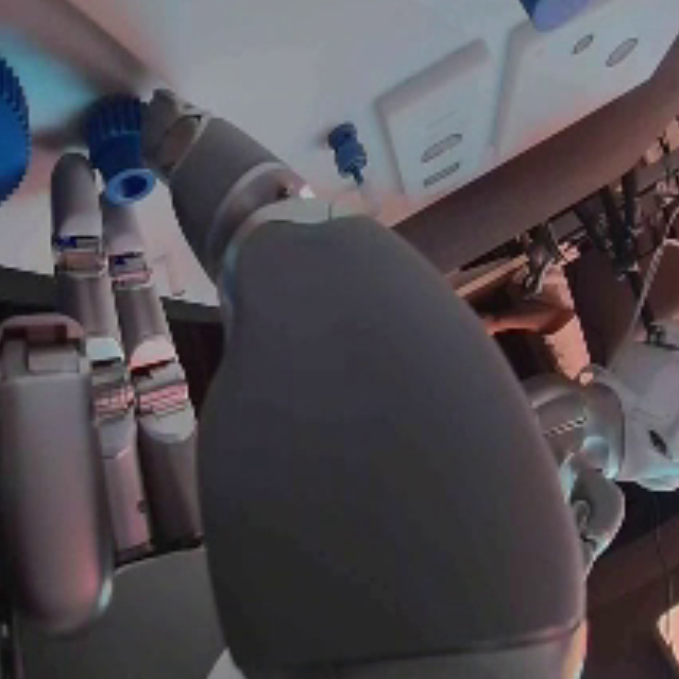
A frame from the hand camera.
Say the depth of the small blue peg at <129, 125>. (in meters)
around 0.102 meters
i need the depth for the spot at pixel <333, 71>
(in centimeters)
around 13.3 centimeters
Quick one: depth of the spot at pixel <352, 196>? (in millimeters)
around 236 millimeters
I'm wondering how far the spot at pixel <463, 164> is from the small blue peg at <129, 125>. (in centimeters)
around 20.6 centimeters
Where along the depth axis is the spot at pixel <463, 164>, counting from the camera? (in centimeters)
around 25.3 centimeters
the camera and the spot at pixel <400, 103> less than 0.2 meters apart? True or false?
true
